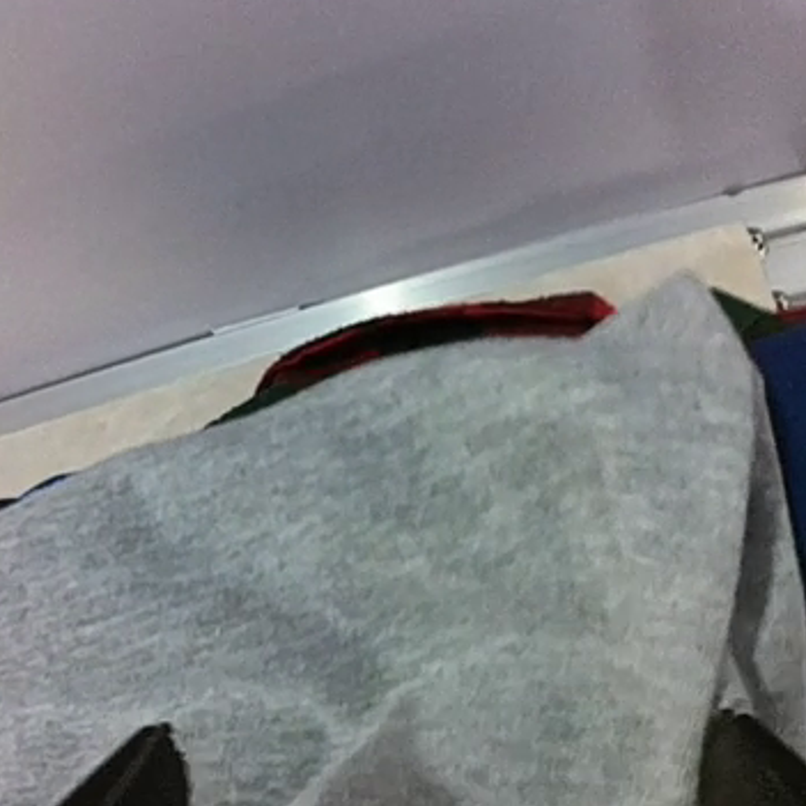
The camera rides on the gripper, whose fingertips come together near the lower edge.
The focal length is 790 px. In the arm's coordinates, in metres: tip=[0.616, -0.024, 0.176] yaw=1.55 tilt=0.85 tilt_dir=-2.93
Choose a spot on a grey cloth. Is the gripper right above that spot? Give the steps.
Grey cloth: at (437, 609)
Going straight down, the gripper lands at: (489, 749)
Error right in the image ≈ -0.009 m
Error up in the image ≈ 0.024 m
Image right, in the arm's axes = (cos(yaw), sin(yaw)) = (cos(1.55), sin(1.55)) = (0.021, 1.000)
Image up, in the arm's axes = (-sin(yaw), cos(yaw)) = (-1.000, 0.021)
Move = error right × image right + error up × image up = -0.009 × (0.021, 1.000) + 0.024 × (-1.000, 0.021) = (-0.024, -0.008) m
New position = tip + move = (0.616, -0.024) + (-0.024, -0.008) = (0.592, -0.032) m
Distance to move = √((-0.024)² + (-0.008)²) = 0.025 m
Lined up (within 0.02 m)? 0.025 ≥ 0.02, so no
